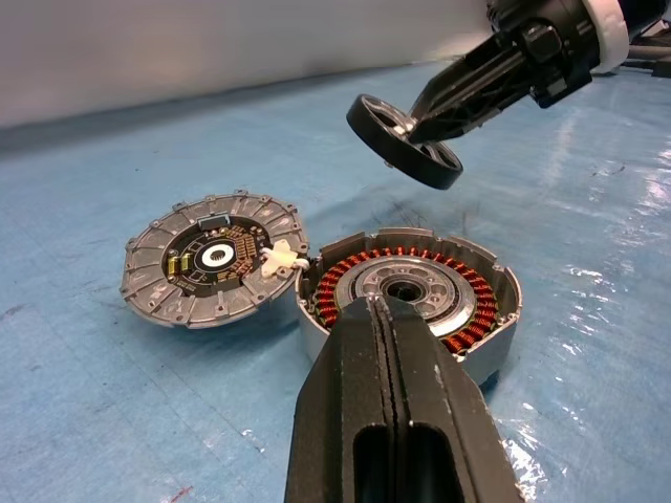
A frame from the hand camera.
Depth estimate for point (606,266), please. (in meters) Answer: 0.247 meters
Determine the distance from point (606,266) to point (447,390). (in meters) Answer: 0.232 meters
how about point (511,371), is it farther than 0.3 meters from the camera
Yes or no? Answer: No
